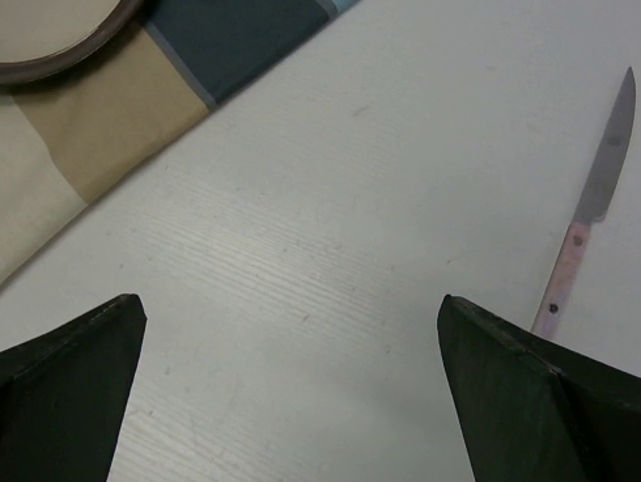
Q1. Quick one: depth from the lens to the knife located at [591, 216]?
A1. 33.4 cm

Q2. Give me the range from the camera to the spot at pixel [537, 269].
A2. 32.8 cm

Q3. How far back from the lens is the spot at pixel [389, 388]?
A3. 31.4 cm

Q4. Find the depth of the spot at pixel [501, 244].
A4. 33.3 cm

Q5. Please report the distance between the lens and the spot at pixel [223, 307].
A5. 32.7 cm

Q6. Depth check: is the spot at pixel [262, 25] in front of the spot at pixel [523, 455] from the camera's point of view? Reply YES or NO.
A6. NO

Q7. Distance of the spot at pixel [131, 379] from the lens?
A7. 13.8 cm

